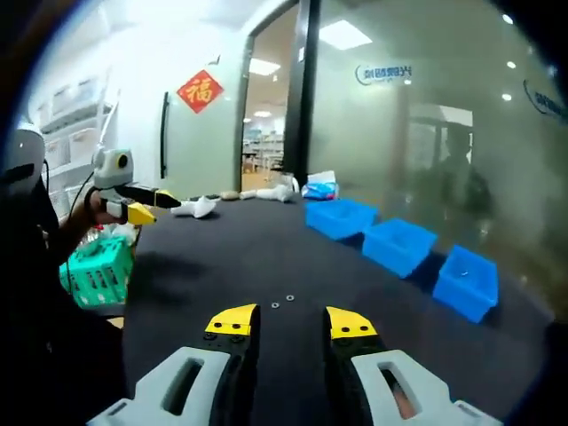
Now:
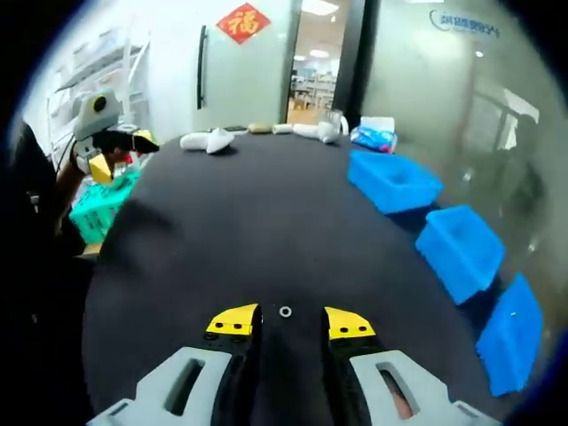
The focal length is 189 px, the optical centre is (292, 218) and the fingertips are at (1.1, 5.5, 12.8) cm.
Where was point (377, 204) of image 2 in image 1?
[331, 236]
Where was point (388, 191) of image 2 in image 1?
[337, 224]
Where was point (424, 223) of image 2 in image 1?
[363, 236]
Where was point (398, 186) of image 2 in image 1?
[344, 219]
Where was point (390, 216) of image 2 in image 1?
[343, 242]
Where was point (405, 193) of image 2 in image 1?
[350, 223]
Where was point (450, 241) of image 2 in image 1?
[388, 243]
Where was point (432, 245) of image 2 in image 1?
[374, 249]
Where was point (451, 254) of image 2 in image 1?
[391, 250]
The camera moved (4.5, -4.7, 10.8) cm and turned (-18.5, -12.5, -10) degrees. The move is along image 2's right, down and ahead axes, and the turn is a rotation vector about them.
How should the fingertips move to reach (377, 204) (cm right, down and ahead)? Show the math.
In image 1: (331, 236)
Lens distortion: too large to triangulate
Depth ~ 27.1 cm
Right of the camera ~ 13.2 cm
Down from the camera ~ -2.2 cm
From the fingertips = (right, down, depth) - fingertips = (13.2, -2.2, 27.1) - (1.1, 5.5, 12.8) = (12.1, -7.7, 14.3) cm
Between the fingers? no
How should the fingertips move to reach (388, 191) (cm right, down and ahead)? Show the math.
In image 1: (337, 224)
Lens distortion: too large to triangulate
Depth ~ 24.3 cm
Right of the camera ~ 13.6 cm
Down from the camera ~ -4.0 cm
From the fingertips = (right, down, depth) - fingertips = (13.6, -4.0, 24.3) - (1.1, 5.5, 12.8) = (12.5, -9.5, 11.5) cm
Between the fingers? no
